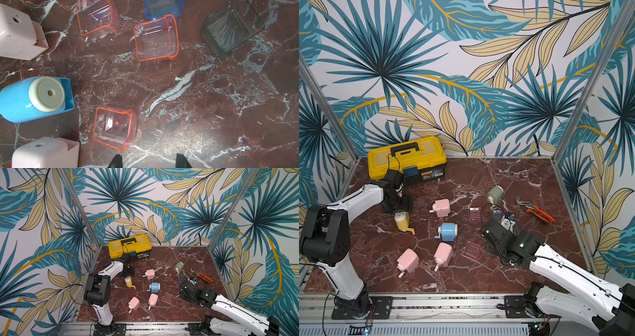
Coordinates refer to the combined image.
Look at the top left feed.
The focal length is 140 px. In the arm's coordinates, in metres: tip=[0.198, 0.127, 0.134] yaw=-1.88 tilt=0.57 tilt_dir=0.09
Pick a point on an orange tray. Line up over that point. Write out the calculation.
Orange tray: at (114, 127)
Spot straight below the gripper: (168, 123)
Offset right in the picture ≈ -0.093 m
Offset up in the picture ≈ -0.012 m
Picture right, in the arm's axes = (cos(yaw), sin(yaw)) = (cos(-1.88), sin(-1.88)) = (-0.304, -0.953)
Picture up, in the arm's axes = (-sin(yaw), cos(yaw)) = (0.953, -0.304)
Move = offset right · picture right + offset up · picture up = -0.093 · (-0.304, -0.953) + (-0.012) · (0.953, -0.304) = (0.017, 0.092) m
Target = tip + move = (0.198, 0.127) + (0.017, 0.092) = (0.215, 0.219) m
Length of the move = √(0.017² + 0.092²) = 0.094 m
Already lined up (within 0.02 m)? 0.094 ≥ 0.02, so no
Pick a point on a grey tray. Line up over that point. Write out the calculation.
Grey tray: at (232, 25)
Spot straight below the gripper: (168, 123)
Offset right in the picture ≈ 0.094 m
Offset up in the picture ≈ 0.137 m
Picture right, in the arm's axes = (cos(yaw), sin(yaw)) = (cos(-1.88), sin(-1.88)) = (-0.304, -0.953)
Picture up, in the arm's axes = (-sin(yaw), cos(yaw)) = (0.953, -0.304)
Move = offset right · picture right + offset up · picture up = 0.094 · (-0.304, -0.953) + 0.137 · (0.953, -0.304) = (0.102, -0.131) m
Target = tip + move = (0.198, 0.127) + (0.102, -0.131) = (0.300, -0.004) m
Length of the move = √(0.102² + (-0.131)²) = 0.166 m
Already lined up (within 0.02 m)? 0.166 ≥ 0.02, so no
